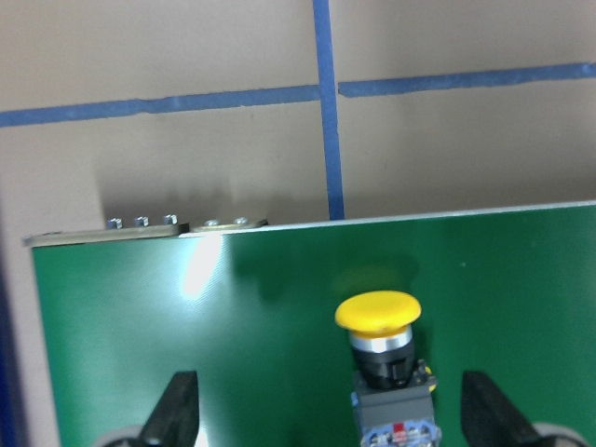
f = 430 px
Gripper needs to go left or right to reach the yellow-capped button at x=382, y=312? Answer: Right
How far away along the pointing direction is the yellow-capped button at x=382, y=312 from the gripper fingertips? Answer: About 50 mm
